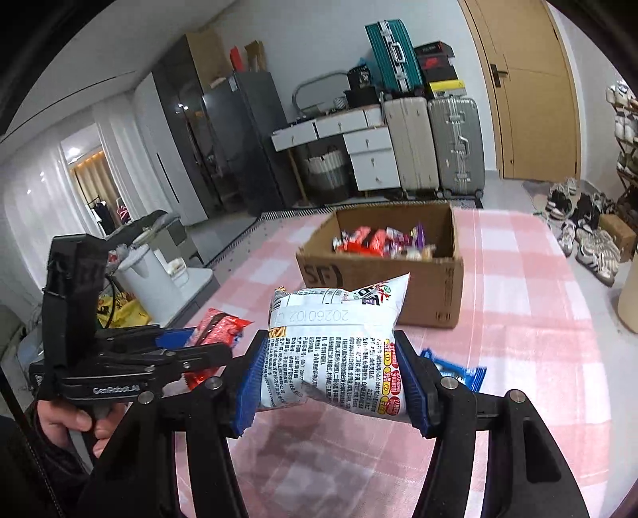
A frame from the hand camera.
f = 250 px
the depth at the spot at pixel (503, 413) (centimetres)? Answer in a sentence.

The spot at pixel (503, 413) appears at a camera distance of 5.6 centimetres.

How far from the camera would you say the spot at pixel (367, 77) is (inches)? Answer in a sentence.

From the viewpoint of this photo, the spot at pixel (367, 77) is 55.1 inches away.

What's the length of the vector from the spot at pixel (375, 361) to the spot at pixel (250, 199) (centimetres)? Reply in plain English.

Straight-line distance, the spot at pixel (375, 361) to the spot at pixel (250, 199): 272.7 centimetres.

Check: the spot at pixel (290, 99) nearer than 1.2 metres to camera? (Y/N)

N.

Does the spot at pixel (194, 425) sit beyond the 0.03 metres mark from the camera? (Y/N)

Y.

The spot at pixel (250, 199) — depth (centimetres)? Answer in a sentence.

The range from the camera to the spot at pixel (250, 199) is 250.6 centimetres.

